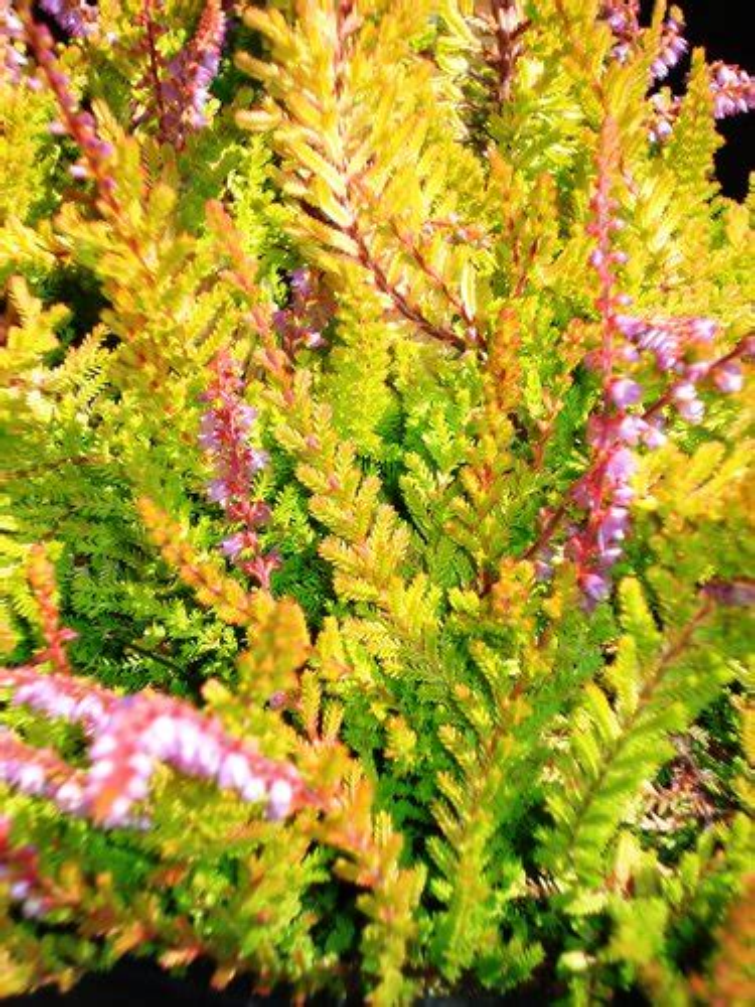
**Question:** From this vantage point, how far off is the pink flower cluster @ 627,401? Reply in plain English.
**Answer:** Estimated at 5.8 inches.

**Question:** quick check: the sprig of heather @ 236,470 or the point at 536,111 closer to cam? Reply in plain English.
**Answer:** The nearer one is the sprig of heather @ 236,470.

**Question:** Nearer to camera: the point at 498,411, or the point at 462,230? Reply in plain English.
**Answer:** The closer one is the point at 498,411.

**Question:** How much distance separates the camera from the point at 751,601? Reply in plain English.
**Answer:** 5.0 inches, roughly.

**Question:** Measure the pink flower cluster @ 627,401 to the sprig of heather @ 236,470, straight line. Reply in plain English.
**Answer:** roughly 2.7 inches

